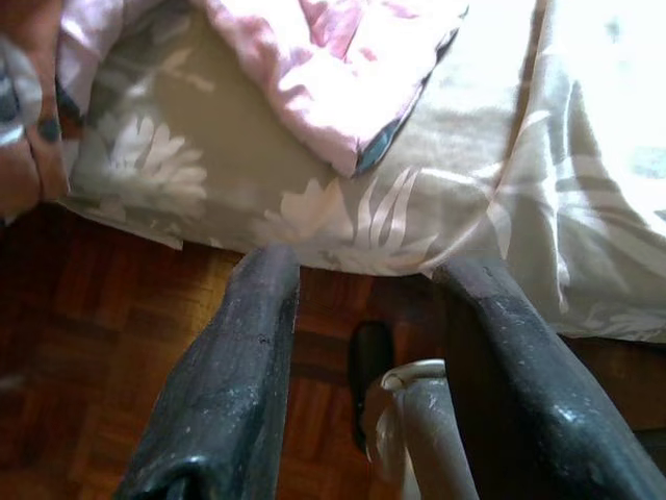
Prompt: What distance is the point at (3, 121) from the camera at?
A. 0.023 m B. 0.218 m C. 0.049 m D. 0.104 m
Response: B

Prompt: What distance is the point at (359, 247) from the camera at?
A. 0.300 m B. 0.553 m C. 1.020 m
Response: A

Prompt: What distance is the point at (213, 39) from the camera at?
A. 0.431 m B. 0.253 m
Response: B

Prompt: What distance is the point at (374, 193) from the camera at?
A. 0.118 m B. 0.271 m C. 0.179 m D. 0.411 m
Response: B

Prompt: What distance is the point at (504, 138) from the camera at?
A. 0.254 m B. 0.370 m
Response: A

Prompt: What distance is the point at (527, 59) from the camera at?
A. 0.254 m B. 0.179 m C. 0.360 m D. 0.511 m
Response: A

